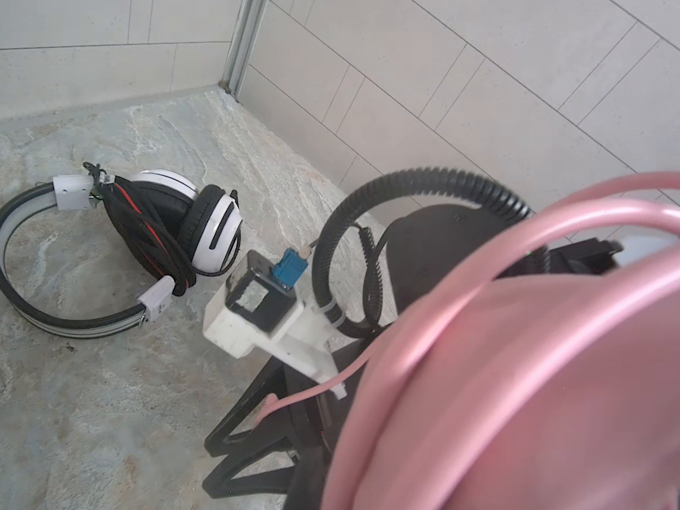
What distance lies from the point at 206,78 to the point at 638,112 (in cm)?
75.2

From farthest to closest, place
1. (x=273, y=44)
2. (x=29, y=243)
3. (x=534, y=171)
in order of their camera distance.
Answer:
(x=273, y=44) > (x=534, y=171) > (x=29, y=243)

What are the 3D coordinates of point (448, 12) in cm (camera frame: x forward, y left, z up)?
(59.8, -17.3, 36.4)

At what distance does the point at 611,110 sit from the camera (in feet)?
1.871

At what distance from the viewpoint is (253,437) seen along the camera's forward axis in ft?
0.717

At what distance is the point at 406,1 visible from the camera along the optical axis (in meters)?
0.614

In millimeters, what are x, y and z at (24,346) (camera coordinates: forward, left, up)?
(309, 278, -75)

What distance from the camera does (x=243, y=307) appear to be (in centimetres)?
18.5

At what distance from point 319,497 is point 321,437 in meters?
0.140

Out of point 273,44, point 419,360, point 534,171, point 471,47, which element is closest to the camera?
point 419,360

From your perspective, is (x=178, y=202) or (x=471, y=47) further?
(x=471, y=47)

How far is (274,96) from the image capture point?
2.575ft

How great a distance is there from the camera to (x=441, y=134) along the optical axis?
0.679 meters

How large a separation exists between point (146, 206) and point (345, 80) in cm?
48.4

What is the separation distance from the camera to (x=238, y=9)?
698mm

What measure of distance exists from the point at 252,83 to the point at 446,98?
417 mm

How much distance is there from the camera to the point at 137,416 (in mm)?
320

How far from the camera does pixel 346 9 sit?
0.655 m

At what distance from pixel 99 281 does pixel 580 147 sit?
2.312 feet

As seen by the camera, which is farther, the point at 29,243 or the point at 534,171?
the point at 534,171

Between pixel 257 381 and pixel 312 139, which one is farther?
pixel 312 139

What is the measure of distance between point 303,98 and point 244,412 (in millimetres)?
644

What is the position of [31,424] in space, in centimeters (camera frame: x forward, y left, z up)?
(27.9, 24.6, -12.5)
